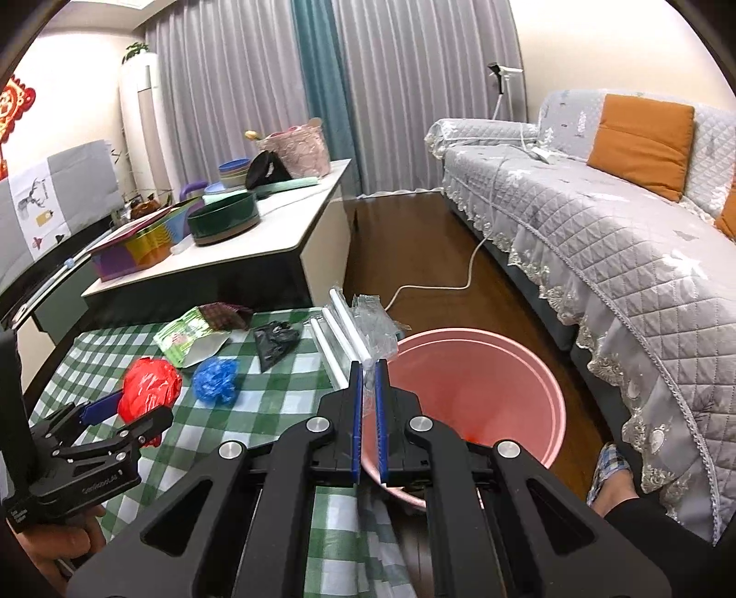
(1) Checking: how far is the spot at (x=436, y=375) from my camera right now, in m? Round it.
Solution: roughly 0.41 m
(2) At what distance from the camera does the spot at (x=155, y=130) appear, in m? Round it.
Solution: roughly 1.33 m
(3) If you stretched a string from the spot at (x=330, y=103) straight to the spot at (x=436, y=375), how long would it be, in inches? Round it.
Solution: roughly 81 in
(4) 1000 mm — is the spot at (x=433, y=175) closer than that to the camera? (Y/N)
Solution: N
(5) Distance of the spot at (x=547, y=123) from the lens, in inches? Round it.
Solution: roughly 47 in
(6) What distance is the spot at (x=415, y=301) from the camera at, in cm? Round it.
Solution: roughly 93 cm
